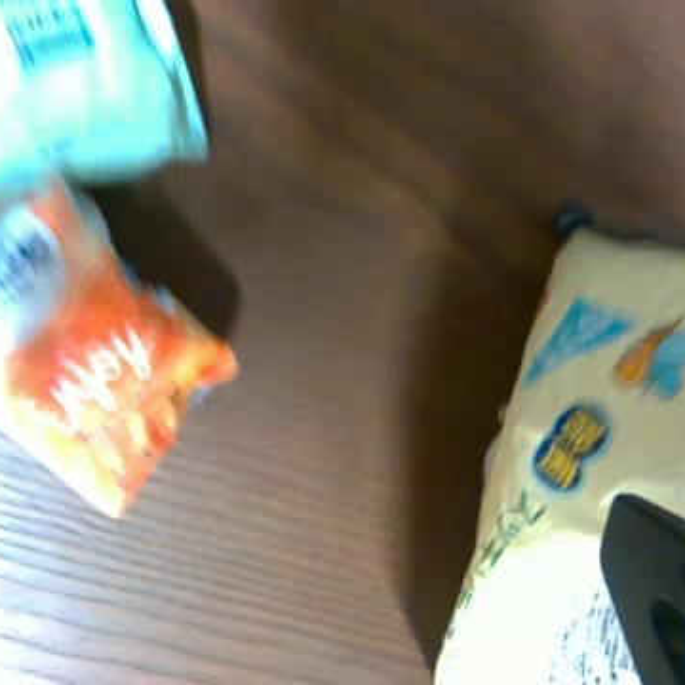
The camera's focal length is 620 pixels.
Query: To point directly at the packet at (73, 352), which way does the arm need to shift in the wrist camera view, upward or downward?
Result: Up.
